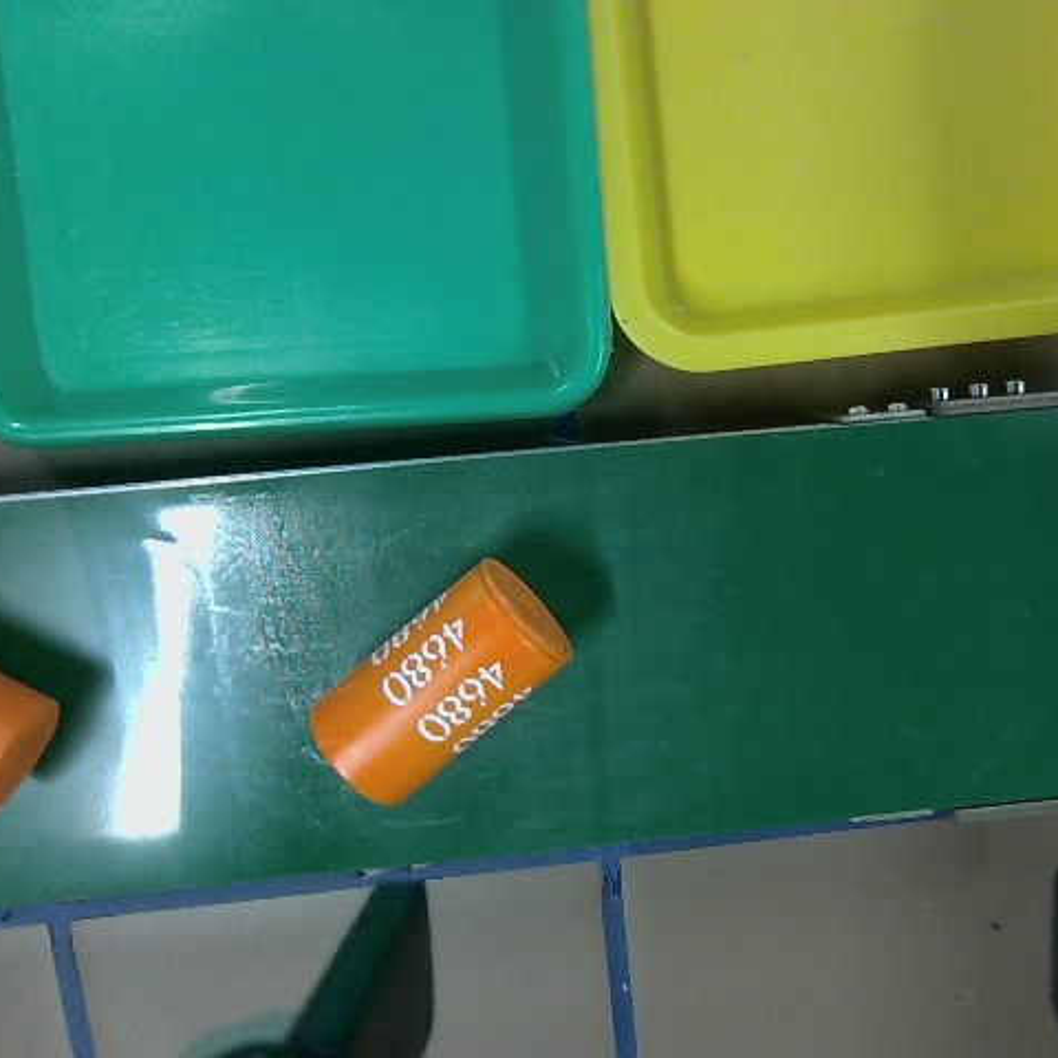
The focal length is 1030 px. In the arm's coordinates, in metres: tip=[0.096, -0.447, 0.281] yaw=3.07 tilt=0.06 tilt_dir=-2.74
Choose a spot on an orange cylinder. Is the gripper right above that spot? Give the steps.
Orange cylinder: pixel (486, 644)
Going straight down, the gripper lands at: (659, 639)
Offset right in the image ~ -0.059 m
Offset up in the image ~ 0.007 m
Image right, in the arm's axes = (cos(yaw), sin(yaw)) = (cos(3.07), sin(3.07)) = (-0.997, 0.072)
Image up, in the arm's axes = (-sin(yaw), cos(yaw)) = (-0.072, -0.997)
Move = offset right * image right + offset up * image up = -0.059 * (-0.997, 0.072) + 0.007 * (-0.072, -0.997) = (0.058, -0.011) m
New position = tip + move = (0.096, -0.447) + (0.058, -0.011) = (0.154, -0.458) m
Distance to move = sqrt(0.058**2 + (-0.011)**2) = 0.059 m
Lined up (within 0.02 m)? 0.059 >= 0.02, so no
